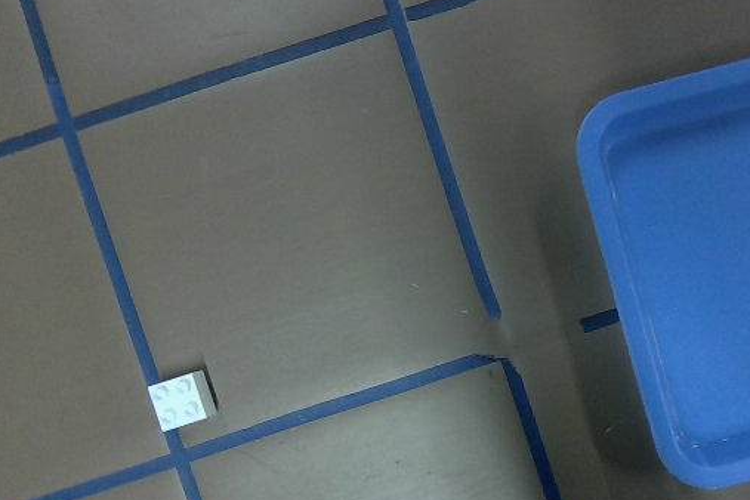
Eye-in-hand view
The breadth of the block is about 39 millimeters.
